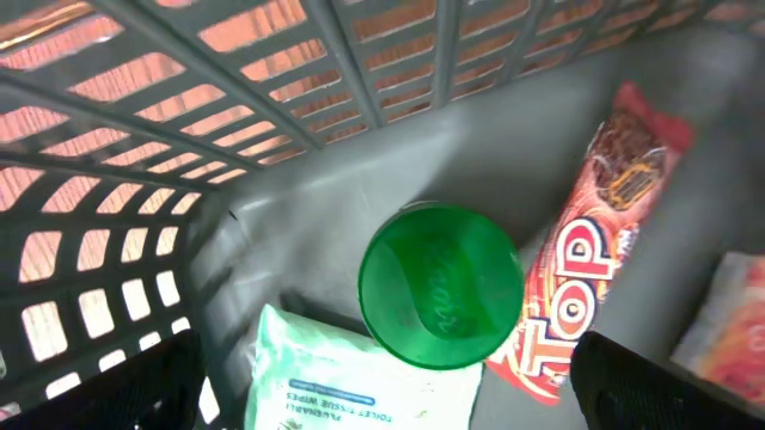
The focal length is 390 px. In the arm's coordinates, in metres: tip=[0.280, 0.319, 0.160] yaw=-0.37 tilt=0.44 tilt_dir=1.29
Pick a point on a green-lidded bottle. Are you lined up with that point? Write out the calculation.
Green-lidded bottle: at (441, 286)
Where the gripper would land: (388, 298)
Error right in the picture ≈ 0.021 m
Error up in the picture ≈ 0.006 m
Picture right, in the arm's axes = (cos(yaw), sin(yaw)) = (cos(-0.37), sin(-0.37)) = (0.932, -0.362)
Picture up, in the arm's axes = (-sin(yaw), cos(yaw)) = (0.362, 0.932)
Move = error right * picture right + error up * picture up = 0.021 * (0.932, -0.362) + 0.006 * (0.362, 0.932) = (0.022, -0.002) m
Goal = tip + move = (0.280, 0.319) + (0.022, -0.002) = (0.302, 0.317) m
Distance to move = sqrt(0.022^2 + (-0.002)^2) = 0.022 m
Lined up (within 0.02 m)? 0.022 >= 0.02, so no
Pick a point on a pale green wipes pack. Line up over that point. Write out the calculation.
Pale green wipes pack: at (347, 388)
Where the gripper would land: (388, 298)
Error right in the picture ≈ -0.025 m
Error up in the picture ≈ -0.066 m
Picture right, in the arm's axes = (cos(yaw), sin(yaw)) = (cos(-0.37), sin(-0.37)) = (0.932, -0.362)
Picture up, in the arm's axes = (-sin(yaw), cos(yaw)) = (0.362, 0.932)
Move = error right * picture right + error up * picture up = -0.025 * (0.932, -0.362) + (-0.066) * (0.362, 0.932) = (-0.047, -0.052) m
Goal = tip + move = (0.280, 0.319) + (-0.047, -0.052) = (0.233, 0.267) m
Distance to move = sqrt((-0.047)^2 + (-0.052)^2) = 0.070 m
Lined up already (within 0.02 m)? 0.070 >= 0.02, so no
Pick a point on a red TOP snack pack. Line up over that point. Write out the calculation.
Red TOP snack pack: at (586, 263)
Where the gripper would land: (388, 298)
Error right in the picture ≈ 0.106 m
Error up in the picture ≈ 0.007 m
Picture right, in the arm's axes = (cos(yaw), sin(yaw)) = (cos(-0.37), sin(-0.37)) = (0.932, -0.362)
Picture up, in the arm's axes = (-sin(yaw), cos(yaw)) = (0.362, 0.932)
Move = error right * picture right + error up * picture up = 0.106 * (0.932, -0.362) + 0.007 * (0.362, 0.932) = (0.101, -0.032) m
Goal = tip + move = (0.280, 0.319) + (0.101, -0.032) = (0.381, 0.287) m
Distance to move = sqrt(0.101^2 + (-0.032)^2) = 0.106 m
Lined up already (within 0.02 m)? 0.106 >= 0.02, so no
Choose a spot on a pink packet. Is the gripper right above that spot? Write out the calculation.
Pink packet: at (732, 323)
Where the gripper would land: (388, 298)
Error right in the picture ≈ 0.179 m
Error up in the picture ≈ -0.023 m
Picture right, in the arm's axes = (cos(yaw), sin(yaw)) = (cos(-0.37), sin(-0.37)) = (0.932, -0.362)
Picture up, in the arm's axes = (-sin(yaw), cos(yaw)) = (0.362, 0.932)
Move = error right * picture right + error up * picture up = 0.179 * (0.932, -0.362) + (-0.023) * (0.362, 0.932) = (0.159, -0.086) m
Goal = tip + move = (0.280, 0.319) + (0.159, -0.086) = (0.439, 0.233) m
Distance to move = sqrt(0.159^2 + (-0.086)^2) = 0.181 m
Lined up (within 0.02 m)? 0.181 >= 0.02, so no
